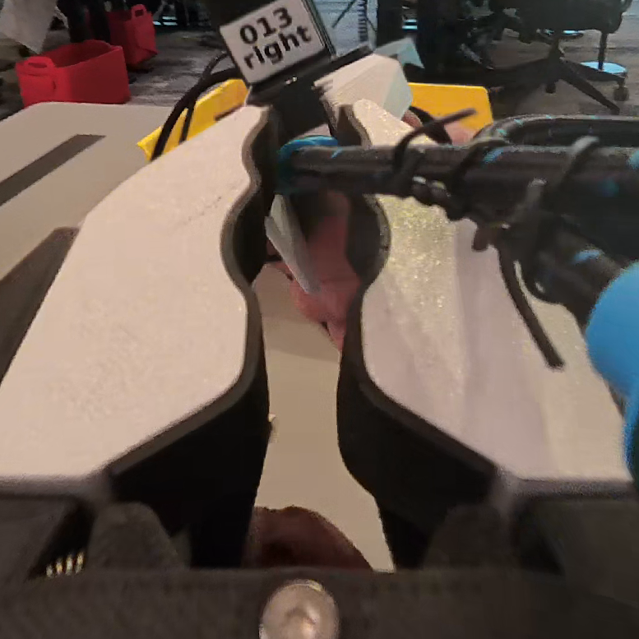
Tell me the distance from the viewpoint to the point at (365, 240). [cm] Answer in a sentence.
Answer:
The camera sees the point at (365, 240) at a depth of 10cm.
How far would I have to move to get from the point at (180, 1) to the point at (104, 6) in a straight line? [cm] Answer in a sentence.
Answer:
The point at (180, 1) and the point at (104, 6) are 87cm apart.
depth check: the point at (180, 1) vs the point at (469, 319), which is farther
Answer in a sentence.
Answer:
Comparing the point at (180, 1) with the point at (469, 319), the object at greater depth is the point at (180, 1).
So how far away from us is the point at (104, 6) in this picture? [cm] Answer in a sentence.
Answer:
The point at (104, 6) has a depth from the camera of 326cm.
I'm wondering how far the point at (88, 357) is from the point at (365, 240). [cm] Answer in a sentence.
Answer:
The vector from the point at (365, 240) to the point at (88, 357) has a length of 4cm.
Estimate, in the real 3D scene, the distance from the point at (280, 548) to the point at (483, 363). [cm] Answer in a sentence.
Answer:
Taking depth into account, the point at (280, 548) and the point at (483, 363) are 28cm apart.
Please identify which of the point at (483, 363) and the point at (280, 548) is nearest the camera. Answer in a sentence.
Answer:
Between the point at (483, 363) and the point at (280, 548), the one closer to the camera is the point at (483, 363).
